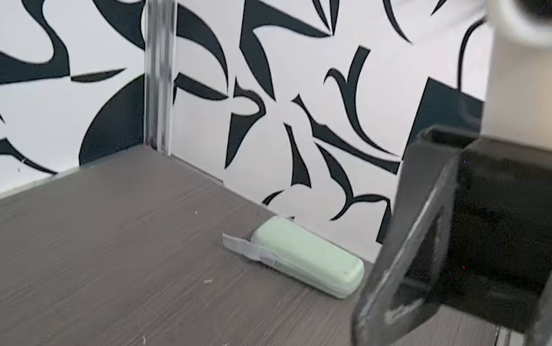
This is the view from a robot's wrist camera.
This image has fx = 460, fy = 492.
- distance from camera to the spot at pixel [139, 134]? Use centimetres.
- 100.0 centimetres
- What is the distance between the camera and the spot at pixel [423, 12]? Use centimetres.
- 67.8 centimetres
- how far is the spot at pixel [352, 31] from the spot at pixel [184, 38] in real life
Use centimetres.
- 33.0 centimetres
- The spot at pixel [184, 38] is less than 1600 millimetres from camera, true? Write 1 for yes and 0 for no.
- 1
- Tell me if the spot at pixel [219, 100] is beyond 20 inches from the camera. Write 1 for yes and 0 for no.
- 1
